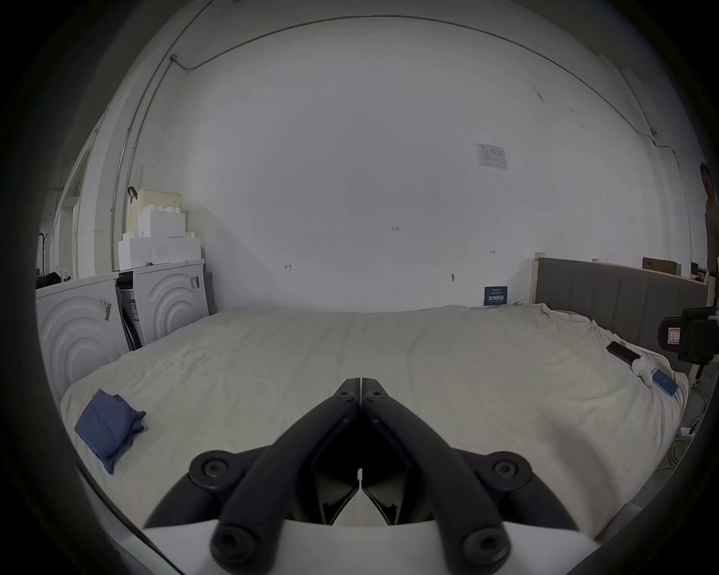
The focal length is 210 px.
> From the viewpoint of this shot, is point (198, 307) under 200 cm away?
Yes
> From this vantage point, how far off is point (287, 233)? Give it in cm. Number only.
120.3
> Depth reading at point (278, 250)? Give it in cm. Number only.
122.4
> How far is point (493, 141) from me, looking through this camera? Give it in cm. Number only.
99.5
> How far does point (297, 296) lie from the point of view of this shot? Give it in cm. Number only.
125.8
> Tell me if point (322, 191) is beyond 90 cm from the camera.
Yes
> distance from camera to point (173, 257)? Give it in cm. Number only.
92.0
